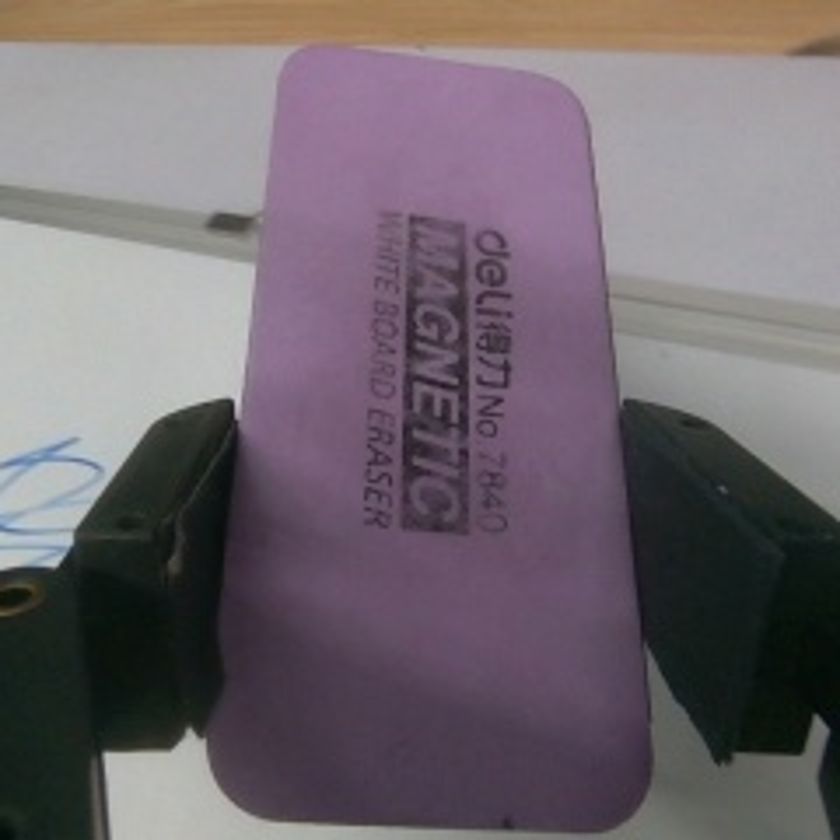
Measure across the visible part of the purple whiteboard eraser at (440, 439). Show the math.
Physical span ≈ 4.6 cm
Edges: (242, 434), (616, 445)
Apparent span = √((616 - 242)² + (445 - 434)²) = 374 px
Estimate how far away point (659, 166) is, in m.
0.237
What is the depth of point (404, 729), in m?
0.082
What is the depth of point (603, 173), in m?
0.242
